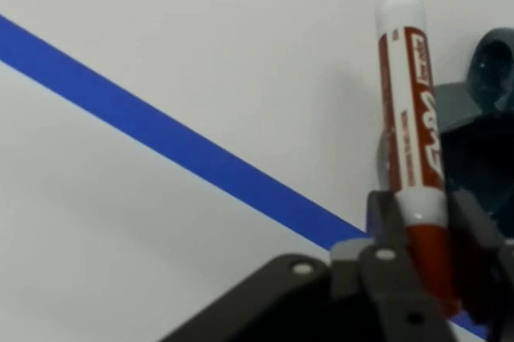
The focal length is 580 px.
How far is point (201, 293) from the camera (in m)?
0.379
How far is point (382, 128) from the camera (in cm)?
34.2
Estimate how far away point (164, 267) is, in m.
0.371
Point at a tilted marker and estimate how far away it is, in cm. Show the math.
Location: (413, 134)
Opposite edges: (387, 160), (441, 153)
Size in pixels = √((441 - 387)² + (160 - 153)²) = 54 px
Physical size ≈ 1.6 cm
Distance = focal length × physical size / size in pixels = 580 × 1.6 / 54 = 17.2 cm
